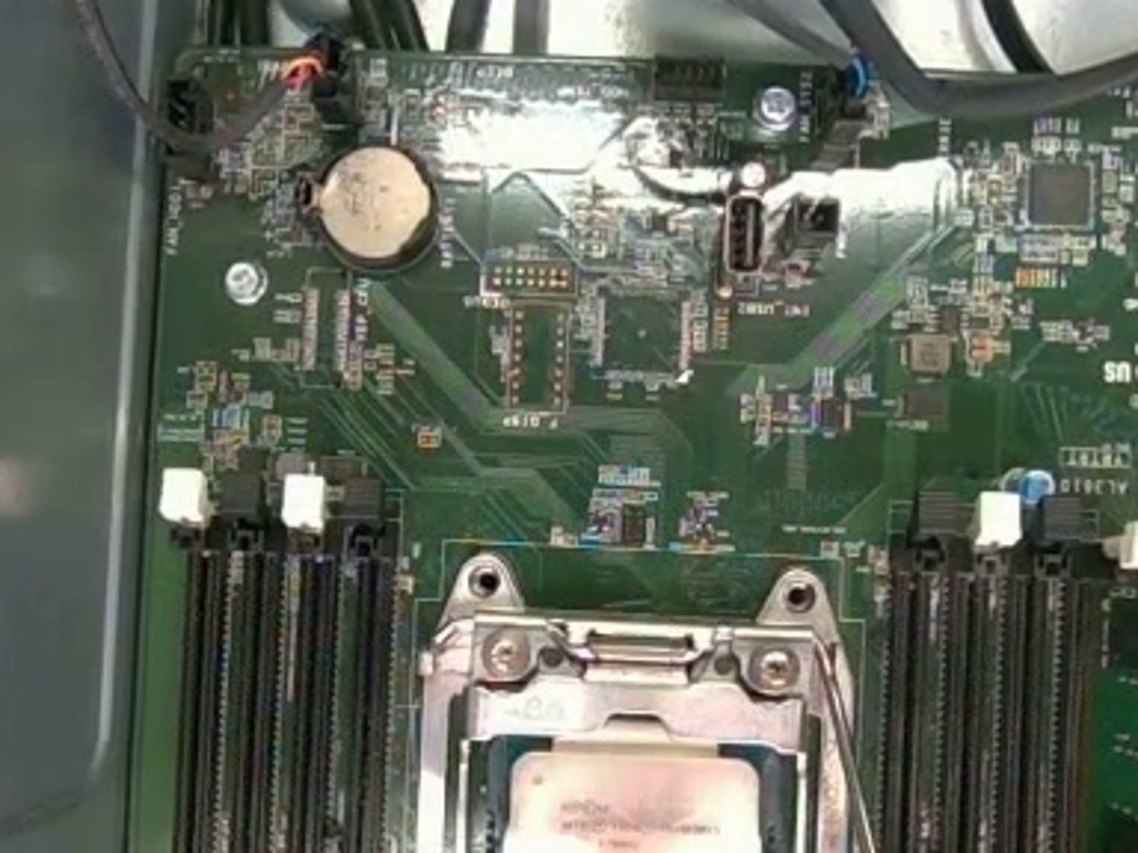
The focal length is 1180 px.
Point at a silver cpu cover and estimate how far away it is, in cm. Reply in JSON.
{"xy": [623, 768], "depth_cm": 20.1}
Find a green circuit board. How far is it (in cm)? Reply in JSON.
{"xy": [1097, 297], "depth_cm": 20.9}
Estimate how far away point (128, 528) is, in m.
0.209
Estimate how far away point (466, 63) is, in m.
0.214
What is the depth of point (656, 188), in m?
0.212
